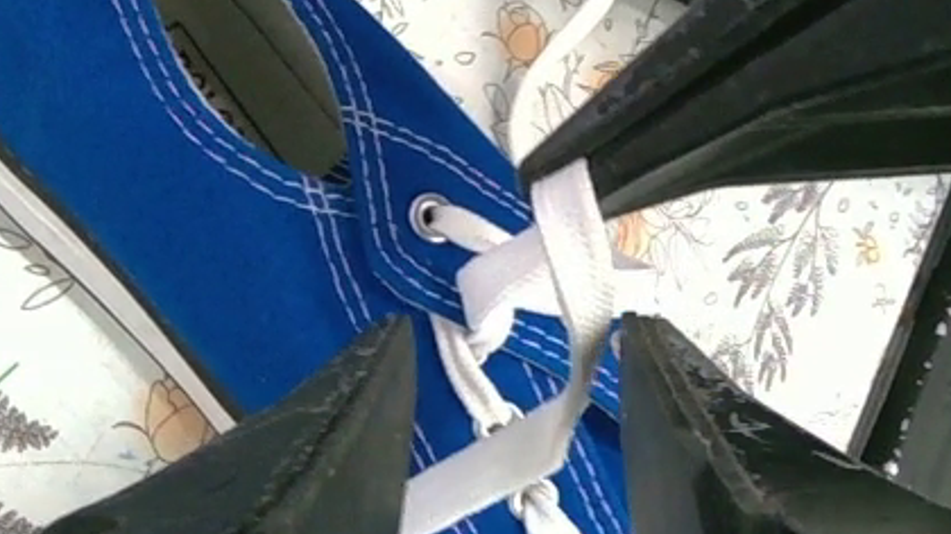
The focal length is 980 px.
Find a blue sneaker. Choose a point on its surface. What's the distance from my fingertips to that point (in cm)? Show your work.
Where the fingertips would meet: pixel (517, 338), depth ~ 14.9 cm
Blue sneaker: pixel (204, 127), depth ~ 16.4 cm
Ahead = object depth - fingertip depth = 16.4 - 14.9 = 1.5 cm
Right of the fingertips ~ -5.3 cm
Down from the fingertips ~ -3.4 cm
Distance = sqrt(ahead**2 + right**2 + down**2) = sqrt(1.5**2 + (-5.3)**2 + (-3.4)**2) = 6.5 cm
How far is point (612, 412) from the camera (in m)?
0.194
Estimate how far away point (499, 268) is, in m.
0.168
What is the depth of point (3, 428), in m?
0.188
